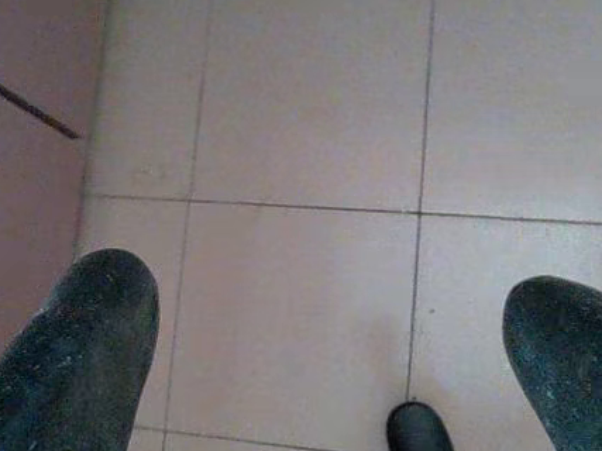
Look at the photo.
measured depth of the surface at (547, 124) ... 0.70 metres
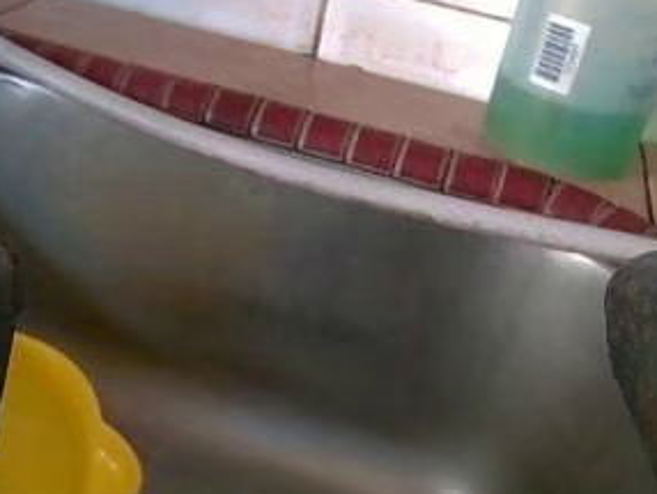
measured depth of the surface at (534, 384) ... 0.35 metres
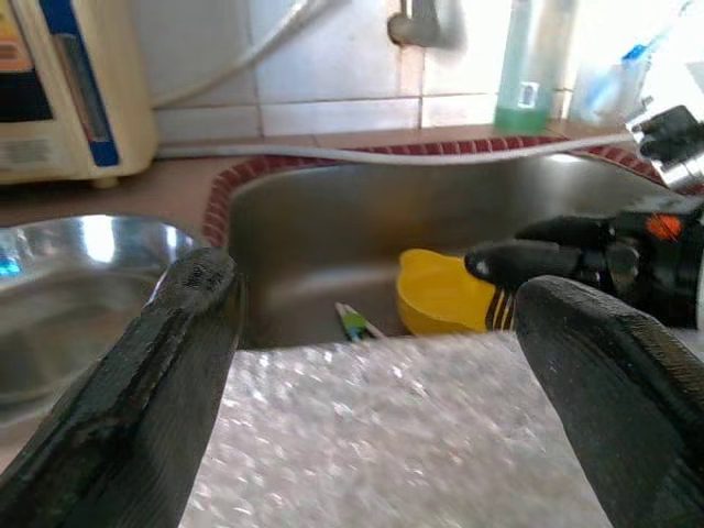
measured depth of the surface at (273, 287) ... 0.44 metres
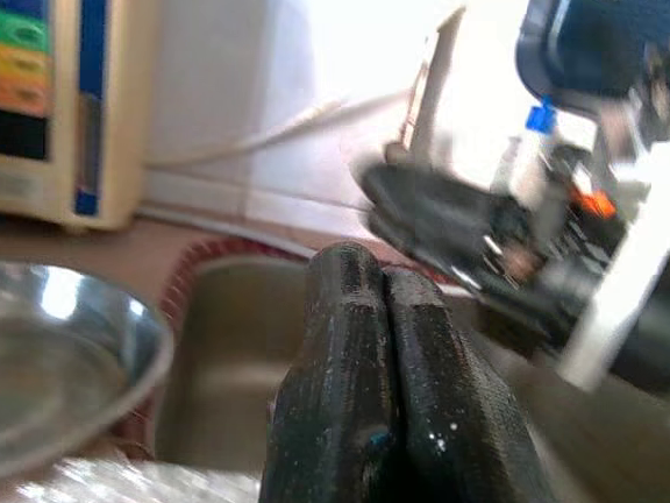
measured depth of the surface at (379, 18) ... 0.50 metres
